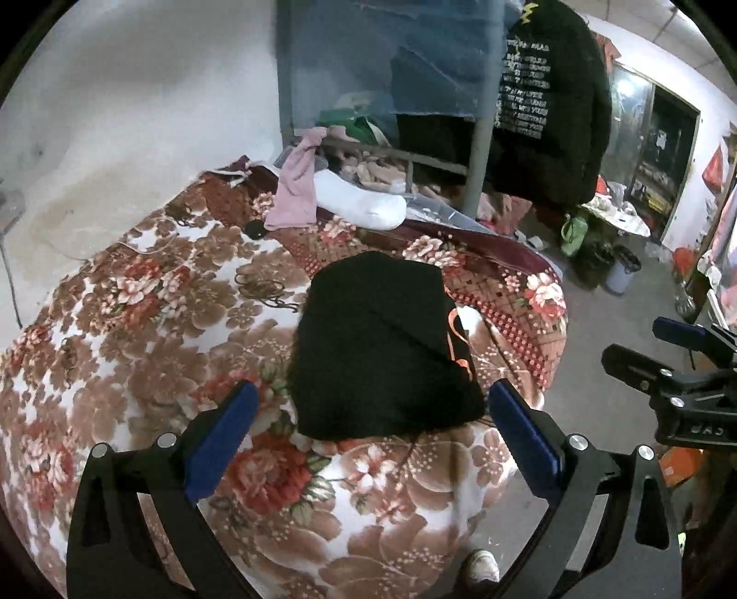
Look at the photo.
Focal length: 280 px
Quick check: how far is the spot at (157, 180) from the spot at (508, 343)? Give it in millimeters. Number only.
1180
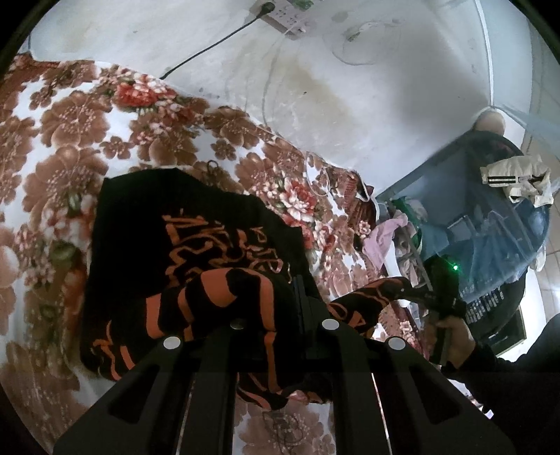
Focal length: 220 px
Quick check: how far is the spot at (383, 113) from the spot at (120, 198)? Give it in millimeters. Number only.
1000
